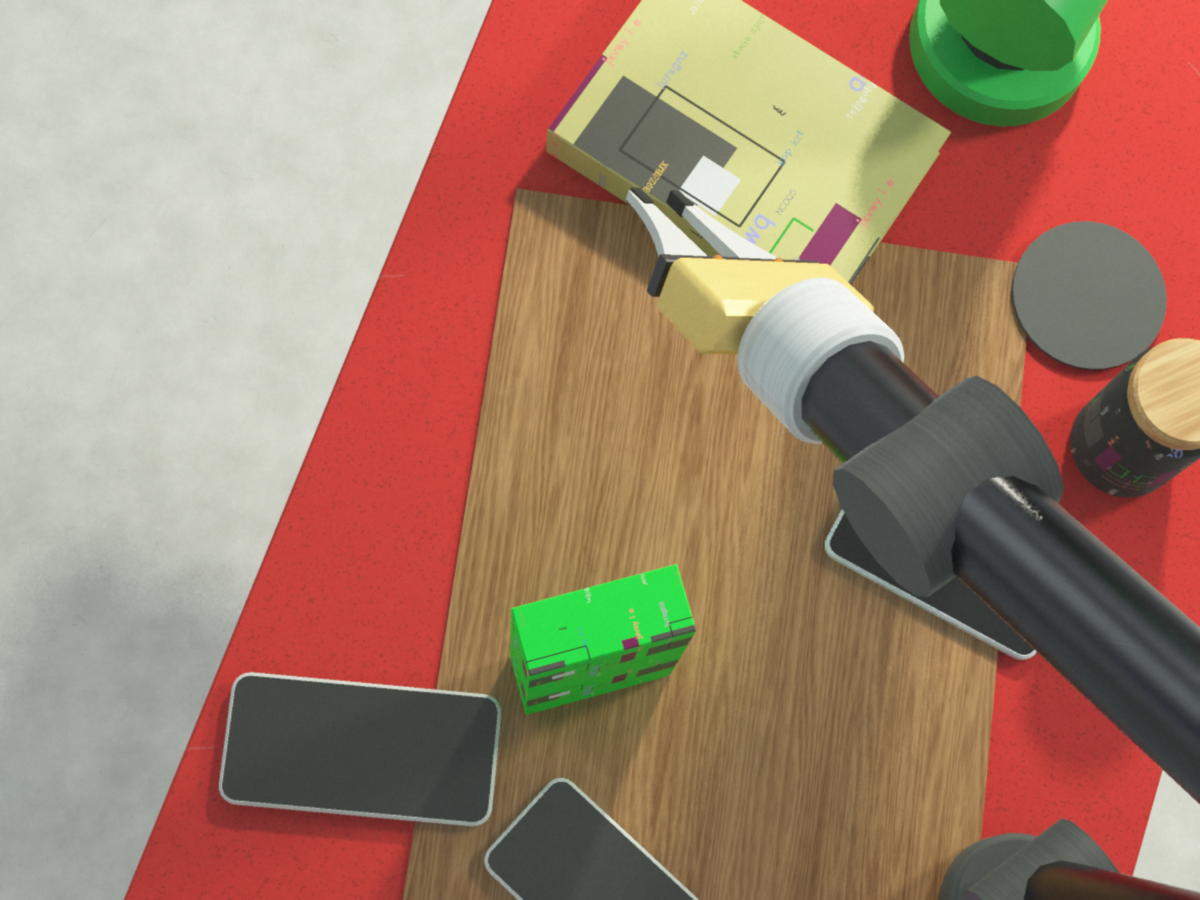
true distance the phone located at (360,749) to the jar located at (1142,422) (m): 0.49
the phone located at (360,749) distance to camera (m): 1.18
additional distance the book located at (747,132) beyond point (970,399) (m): 0.48
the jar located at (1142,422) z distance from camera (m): 1.13
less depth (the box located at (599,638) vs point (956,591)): box located at (599,638)
